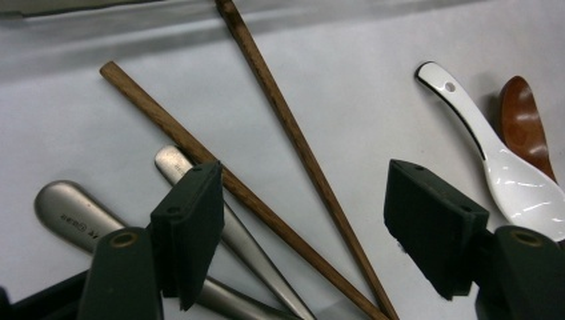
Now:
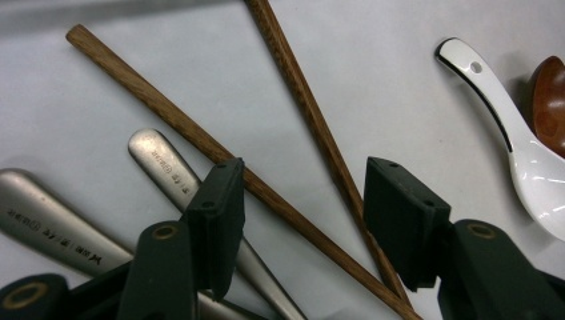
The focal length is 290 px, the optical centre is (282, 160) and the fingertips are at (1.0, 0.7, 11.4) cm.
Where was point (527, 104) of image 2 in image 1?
[497, 118]
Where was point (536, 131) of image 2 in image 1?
[506, 141]
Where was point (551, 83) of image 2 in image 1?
[517, 99]
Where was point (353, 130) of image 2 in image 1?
[344, 143]
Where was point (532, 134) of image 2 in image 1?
[502, 143]
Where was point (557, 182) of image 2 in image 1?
[528, 185]
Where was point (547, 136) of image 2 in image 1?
[517, 145]
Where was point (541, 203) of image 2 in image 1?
[513, 204]
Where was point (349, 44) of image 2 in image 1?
[339, 69]
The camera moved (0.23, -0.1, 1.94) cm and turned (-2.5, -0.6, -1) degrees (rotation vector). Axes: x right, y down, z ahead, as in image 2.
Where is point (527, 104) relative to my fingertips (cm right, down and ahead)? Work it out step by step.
Same point in image 1: (497, 118)
Lens distortion: small
Corrected for the turn = (497, 118) rotated by (2.5, 0.6, 1) degrees = (504, 108)
Shift in x = 504 - 527 = -23 px
Pixels from centre = 504 - 282 = 222 px
Depth = (focal length * move right - pixels from centre * move ahead) / shift = (290 * 0.23 - 222 * 1.94) / (-23) = (66.7 - 430.68) / (-23) = -363.98 / (-23) = 15.8 cm
Right of the camera ≈ 13.5 cm
Down from the camera ≈ -3.1 cm
Offset = (right, down, depth) - fingertips = (13.5, -3.1, 15.8) - (1.0, 0.7, 11.4) = (12.5, -3.8, 4.4) cm
Would the fingertips close on that exact spot? no
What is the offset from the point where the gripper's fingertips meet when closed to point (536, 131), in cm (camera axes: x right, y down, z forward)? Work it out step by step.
Same point in image 1: (506, 141)
Lens distortion: small
Corrected for the turn = (506, 141) rotated by (2.5, 0.6, 1) degrees = (512, 132)
Shift in x = 512 - 536 = -24 px
Pixels from centre = 512 - 282 = 230 px
Depth = (focal length * move right - pixels from centre * move ahead) / shift = (290 * 0.23 - 230 * 1.94) / (-24) = (66.7 - 446.2) / (-24) = -379.5 / (-24) = 15.8 cm
Right of the camera ≈ 14.0 cm
Down from the camera ≈ -1.6 cm
Offset = (right, down, depth) - fingertips = (14.0, -1.6, 15.8) - (1.0, 0.7, 11.4) = (13.0, -2.3, 4.4) cm
Would the fingertips close on that exact spot? no
